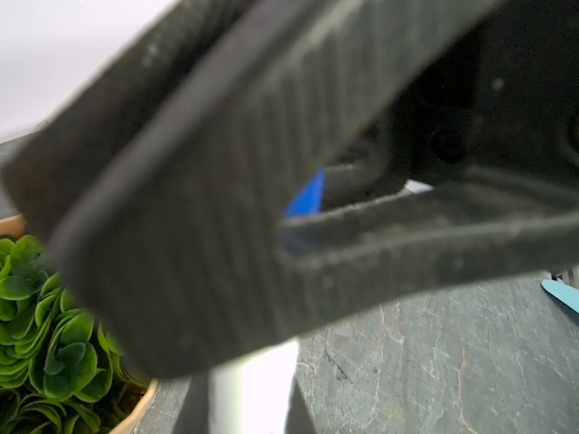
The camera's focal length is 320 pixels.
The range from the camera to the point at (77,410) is 0.148 m.
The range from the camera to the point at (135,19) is 0.444 m.
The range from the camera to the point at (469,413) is 0.354 m.
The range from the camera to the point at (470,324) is 0.431 m.
